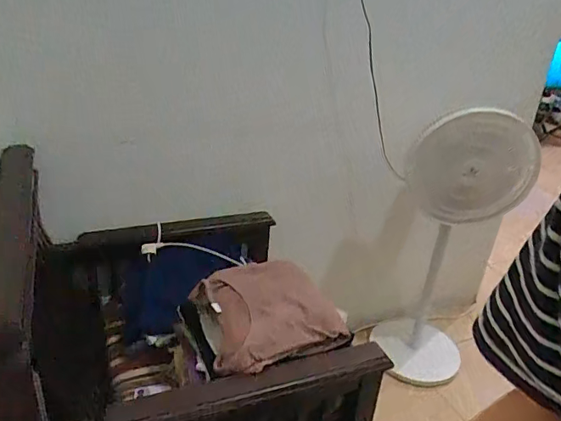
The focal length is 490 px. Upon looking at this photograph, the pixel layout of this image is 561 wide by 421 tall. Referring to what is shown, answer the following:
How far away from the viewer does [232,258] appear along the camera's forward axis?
4.403 feet

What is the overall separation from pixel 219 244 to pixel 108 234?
0.931 feet

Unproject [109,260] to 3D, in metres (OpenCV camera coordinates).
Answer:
(-0.405, 0.118, 1.158)

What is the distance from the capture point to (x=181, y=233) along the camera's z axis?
128.4cm

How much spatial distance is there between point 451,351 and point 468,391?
137 mm

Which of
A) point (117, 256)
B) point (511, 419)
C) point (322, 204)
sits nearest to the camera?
point (511, 419)

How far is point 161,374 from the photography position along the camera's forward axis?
1031 mm

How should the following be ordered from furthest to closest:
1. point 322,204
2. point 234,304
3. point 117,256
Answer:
point 322,204 → point 117,256 → point 234,304

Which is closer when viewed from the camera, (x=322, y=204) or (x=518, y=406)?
(x=518, y=406)

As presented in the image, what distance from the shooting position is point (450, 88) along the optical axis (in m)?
1.241

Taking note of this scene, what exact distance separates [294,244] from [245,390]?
2.488 feet

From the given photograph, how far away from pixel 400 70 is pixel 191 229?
0.669m

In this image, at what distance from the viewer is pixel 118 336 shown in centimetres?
117.2

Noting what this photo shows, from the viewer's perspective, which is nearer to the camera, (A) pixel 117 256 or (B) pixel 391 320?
(A) pixel 117 256

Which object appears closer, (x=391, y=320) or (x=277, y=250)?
(x=277, y=250)

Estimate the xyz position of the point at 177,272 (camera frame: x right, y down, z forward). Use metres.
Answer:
(-0.264, 0.158, 1.254)

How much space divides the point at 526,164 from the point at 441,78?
354mm

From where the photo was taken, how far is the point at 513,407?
41.4cm

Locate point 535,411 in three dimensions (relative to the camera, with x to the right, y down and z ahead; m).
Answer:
(0.212, 0.167, 0.407)

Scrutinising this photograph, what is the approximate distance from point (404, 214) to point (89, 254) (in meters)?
1.066

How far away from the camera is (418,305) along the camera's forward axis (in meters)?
1.928

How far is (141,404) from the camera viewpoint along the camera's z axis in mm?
771

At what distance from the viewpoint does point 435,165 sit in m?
1.308
